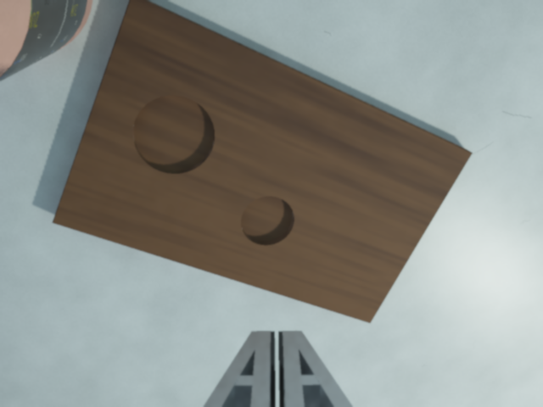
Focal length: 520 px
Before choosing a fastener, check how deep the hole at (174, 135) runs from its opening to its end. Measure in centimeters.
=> 0.5
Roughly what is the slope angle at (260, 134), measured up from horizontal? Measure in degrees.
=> 0
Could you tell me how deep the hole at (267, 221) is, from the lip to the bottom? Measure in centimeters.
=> 0.5
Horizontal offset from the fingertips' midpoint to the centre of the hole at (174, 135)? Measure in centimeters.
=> 3.3
